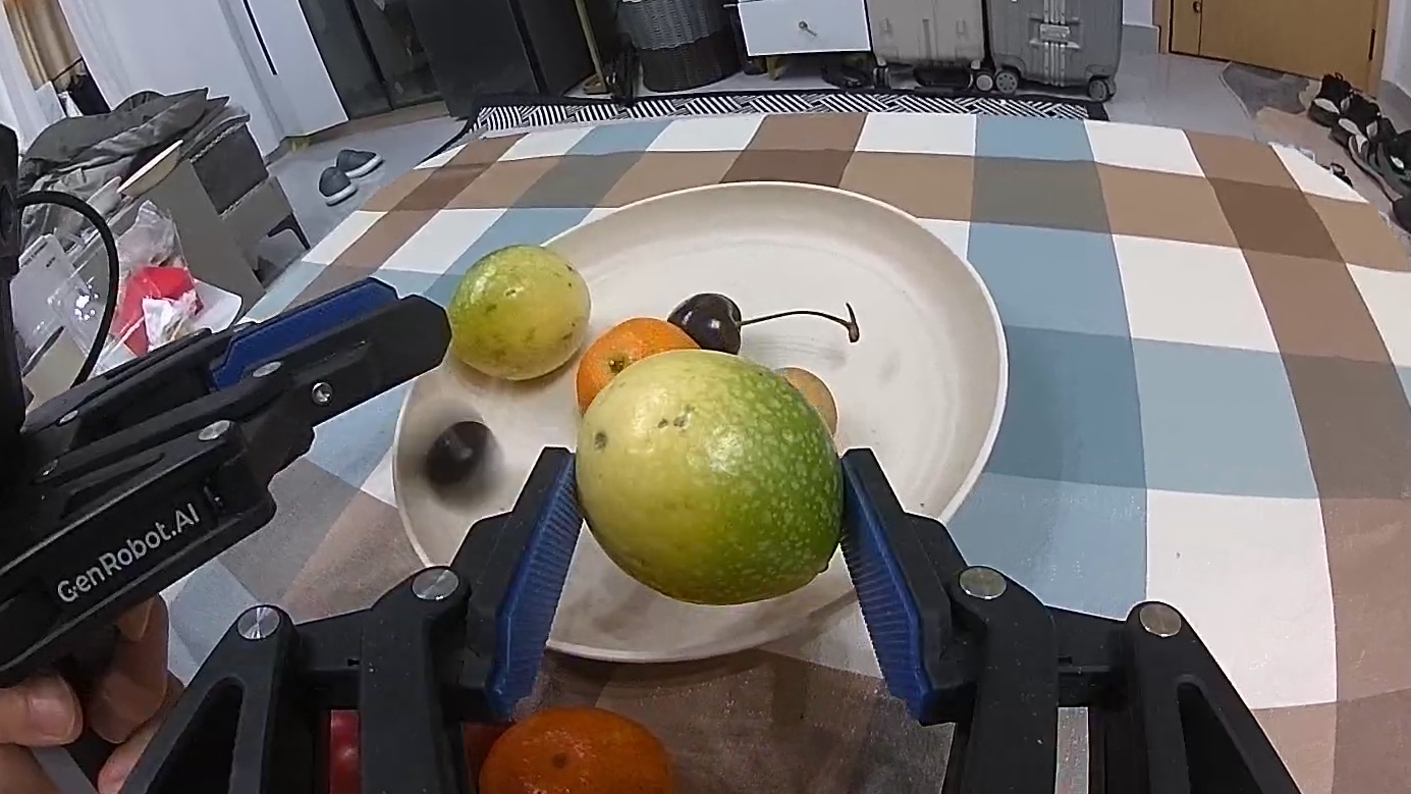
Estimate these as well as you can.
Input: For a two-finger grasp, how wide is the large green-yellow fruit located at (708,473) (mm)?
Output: ~46 mm
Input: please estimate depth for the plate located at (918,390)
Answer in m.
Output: ~0.185 m
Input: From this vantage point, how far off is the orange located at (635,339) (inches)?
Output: ~7.1 in
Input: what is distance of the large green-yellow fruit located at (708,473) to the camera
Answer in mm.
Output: ~96 mm
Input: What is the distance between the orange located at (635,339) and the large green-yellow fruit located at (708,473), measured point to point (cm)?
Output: ~8.9 cm
